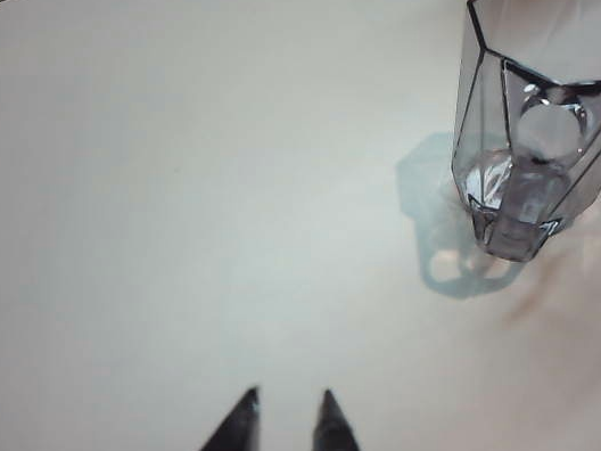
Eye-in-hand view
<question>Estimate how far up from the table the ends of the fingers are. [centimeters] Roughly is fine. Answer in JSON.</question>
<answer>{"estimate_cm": 12}</answer>
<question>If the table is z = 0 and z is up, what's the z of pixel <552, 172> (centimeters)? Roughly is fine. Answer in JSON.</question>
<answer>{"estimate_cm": 9}</answer>
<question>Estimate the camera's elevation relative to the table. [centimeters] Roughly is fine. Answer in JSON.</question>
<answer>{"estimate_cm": 22}</answer>
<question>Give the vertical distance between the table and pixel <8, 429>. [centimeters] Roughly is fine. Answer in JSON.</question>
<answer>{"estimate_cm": 0}</answer>
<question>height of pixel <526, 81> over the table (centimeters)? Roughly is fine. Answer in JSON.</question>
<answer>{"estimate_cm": 10}</answer>
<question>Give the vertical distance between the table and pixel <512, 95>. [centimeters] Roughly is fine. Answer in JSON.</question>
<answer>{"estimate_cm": 10}</answer>
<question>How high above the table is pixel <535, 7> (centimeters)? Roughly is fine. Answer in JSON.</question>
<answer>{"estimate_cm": 9}</answer>
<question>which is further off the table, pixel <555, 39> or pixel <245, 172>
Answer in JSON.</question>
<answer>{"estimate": "pixel <555, 39>"}</answer>
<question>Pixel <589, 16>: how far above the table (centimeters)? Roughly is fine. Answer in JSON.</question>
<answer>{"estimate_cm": 9}</answer>
